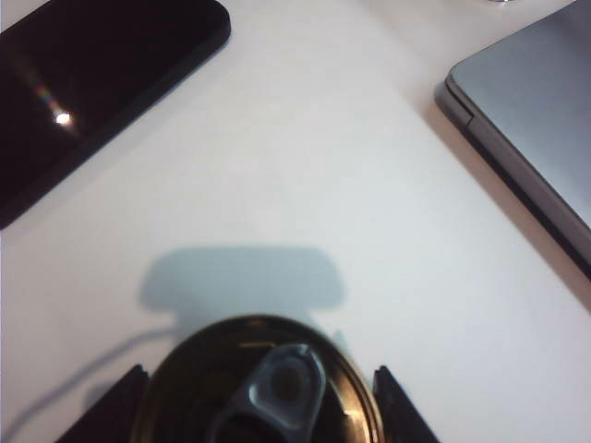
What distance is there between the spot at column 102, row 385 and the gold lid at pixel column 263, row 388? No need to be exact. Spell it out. eleven centimetres
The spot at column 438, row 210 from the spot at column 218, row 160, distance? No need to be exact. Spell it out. eleven centimetres
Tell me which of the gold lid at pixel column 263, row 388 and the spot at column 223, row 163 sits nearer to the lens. the gold lid at pixel column 263, row 388
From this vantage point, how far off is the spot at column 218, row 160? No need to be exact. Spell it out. twenty-one centimetres
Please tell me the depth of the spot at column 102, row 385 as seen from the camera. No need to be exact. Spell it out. seventeen centimetres
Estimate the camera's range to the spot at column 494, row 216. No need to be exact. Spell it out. twenty centimetres
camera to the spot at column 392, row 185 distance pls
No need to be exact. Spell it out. twenty-one centimetres
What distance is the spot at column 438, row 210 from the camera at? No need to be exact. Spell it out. twenty centimetres
